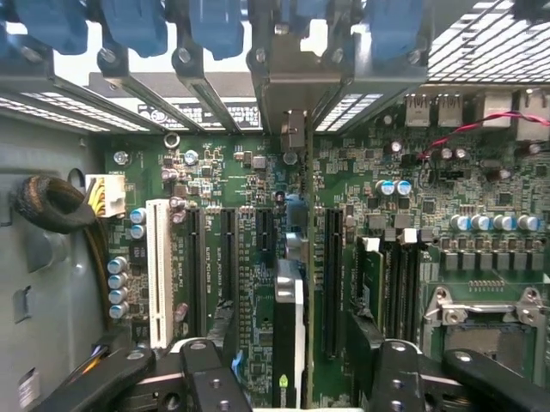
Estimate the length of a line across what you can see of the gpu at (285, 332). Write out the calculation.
Actual size ≈ 1.3 cm
Opposite edges: (273, 332), (305, 333)
Apparent size = √((305 − 273)² + (333 − 332)²) = 32 px
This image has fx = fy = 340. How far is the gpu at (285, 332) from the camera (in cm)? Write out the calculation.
Distance from the camera = focal length × actual size / apparent size = 340 × 1.3 / 32 = 13.8 cm
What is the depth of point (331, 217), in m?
0.197
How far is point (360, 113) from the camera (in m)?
0.137
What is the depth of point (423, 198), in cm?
20.2
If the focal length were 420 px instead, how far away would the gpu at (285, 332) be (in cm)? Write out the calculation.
Distance from the camera = focal length × actual size / apparent size = 420 × 1.3 / 32 = 17.1 cm
